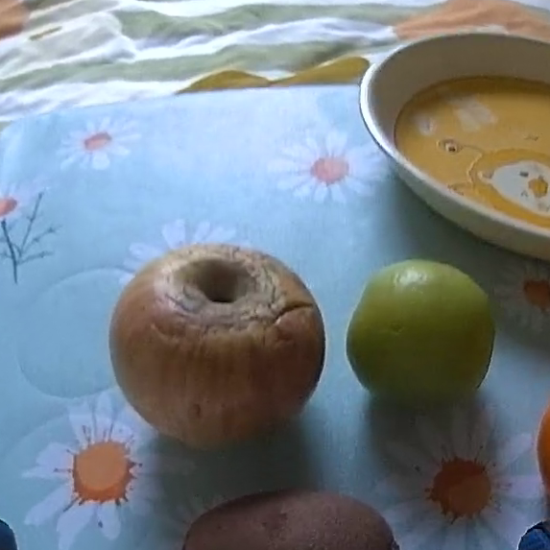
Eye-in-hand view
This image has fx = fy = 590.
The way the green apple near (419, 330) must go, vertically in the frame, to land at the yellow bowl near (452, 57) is up.
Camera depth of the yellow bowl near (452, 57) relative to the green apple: farther.
